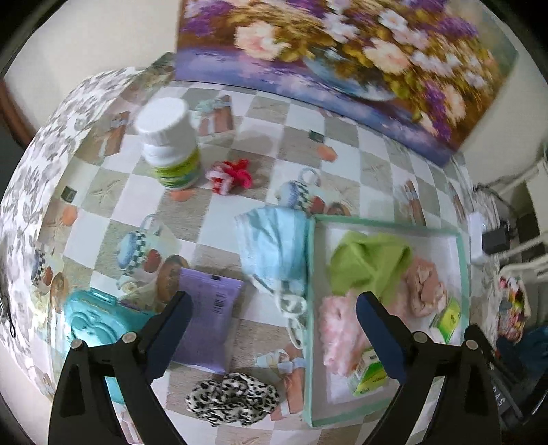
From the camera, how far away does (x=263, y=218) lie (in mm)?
219

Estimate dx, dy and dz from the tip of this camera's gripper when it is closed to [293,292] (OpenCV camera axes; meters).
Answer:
(0.021, 0.024, 0.077)

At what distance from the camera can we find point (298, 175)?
10.27 inches

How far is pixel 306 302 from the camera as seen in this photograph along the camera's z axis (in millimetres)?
207

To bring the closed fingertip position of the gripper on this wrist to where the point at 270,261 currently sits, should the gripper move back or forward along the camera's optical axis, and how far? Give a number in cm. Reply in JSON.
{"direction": "forward", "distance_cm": 7.4}

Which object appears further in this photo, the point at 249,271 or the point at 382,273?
the point at 249,271

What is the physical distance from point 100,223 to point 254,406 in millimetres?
273

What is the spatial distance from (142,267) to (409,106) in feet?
1.56

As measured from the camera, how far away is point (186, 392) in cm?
16.4

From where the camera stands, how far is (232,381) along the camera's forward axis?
0.16m

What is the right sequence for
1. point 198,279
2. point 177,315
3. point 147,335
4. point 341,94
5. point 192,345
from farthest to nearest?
1. point 341,94
2. point 198,279
3. point 192,345
4. point 177,315
5. point 147,335

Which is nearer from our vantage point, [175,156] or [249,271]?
[175,156]

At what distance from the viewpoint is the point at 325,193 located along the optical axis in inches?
10.23

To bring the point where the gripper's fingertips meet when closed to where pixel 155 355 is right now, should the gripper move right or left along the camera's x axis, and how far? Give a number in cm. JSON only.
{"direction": "left", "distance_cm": 4.7}

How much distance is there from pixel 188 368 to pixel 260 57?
1.444 feet

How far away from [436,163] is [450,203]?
9.7 centimetres

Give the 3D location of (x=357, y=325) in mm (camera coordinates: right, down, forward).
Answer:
(81, 86, 177)

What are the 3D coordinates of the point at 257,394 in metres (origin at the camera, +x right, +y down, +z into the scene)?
(-0.015, 0.149, 0.155)

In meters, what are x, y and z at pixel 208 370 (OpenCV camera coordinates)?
(-0.067, 0.141, 0.178)

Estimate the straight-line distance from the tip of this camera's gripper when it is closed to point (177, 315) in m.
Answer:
0.06

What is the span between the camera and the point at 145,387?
43mm

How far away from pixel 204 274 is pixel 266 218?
8.5 centimetres

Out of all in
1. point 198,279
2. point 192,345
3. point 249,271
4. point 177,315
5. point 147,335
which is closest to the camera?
point 147,335

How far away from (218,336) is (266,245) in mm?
100

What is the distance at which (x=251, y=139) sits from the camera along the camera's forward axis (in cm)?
26.8

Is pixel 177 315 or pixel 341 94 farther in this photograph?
pixel 341 94

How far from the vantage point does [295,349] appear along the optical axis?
20.0 centimetres
